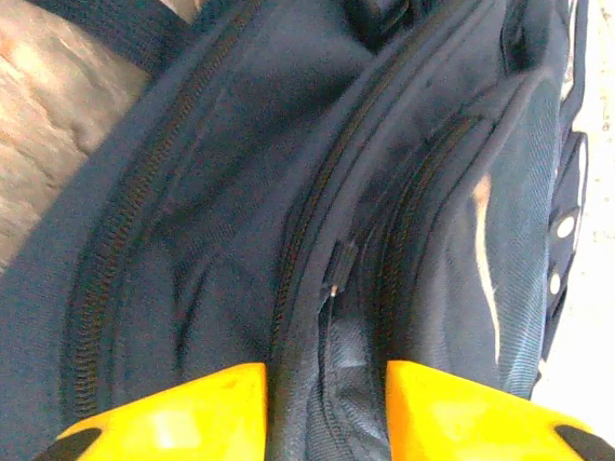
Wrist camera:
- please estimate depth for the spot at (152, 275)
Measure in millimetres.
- About 123 millimetres.
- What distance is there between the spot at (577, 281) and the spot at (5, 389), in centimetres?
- It comes to 72.1 centimetres.
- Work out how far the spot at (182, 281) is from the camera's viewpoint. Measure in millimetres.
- The camera is 124 millimetres from the spot at (182, 281).
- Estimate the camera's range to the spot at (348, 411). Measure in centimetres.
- Approximately 9.7 centimetres.
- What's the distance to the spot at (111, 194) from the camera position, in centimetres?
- That's 11.8 centimetres.
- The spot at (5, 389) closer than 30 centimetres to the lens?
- yes
